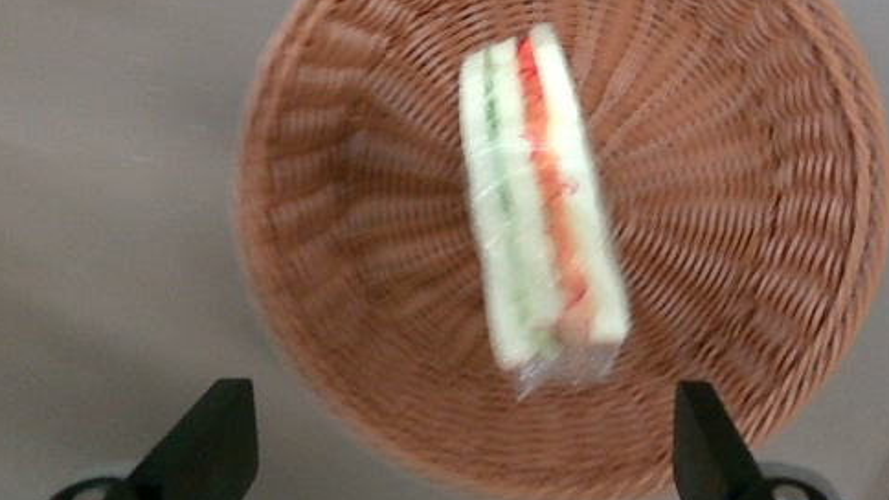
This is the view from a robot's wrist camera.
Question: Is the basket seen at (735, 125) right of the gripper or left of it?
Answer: It's right for the basket seen at (735, 125).

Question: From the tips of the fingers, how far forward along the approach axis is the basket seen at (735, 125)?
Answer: Something like 0.199 m.

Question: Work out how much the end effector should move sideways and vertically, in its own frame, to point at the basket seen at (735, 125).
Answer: You'd move 0.119 m to the right and 0.039 m up.

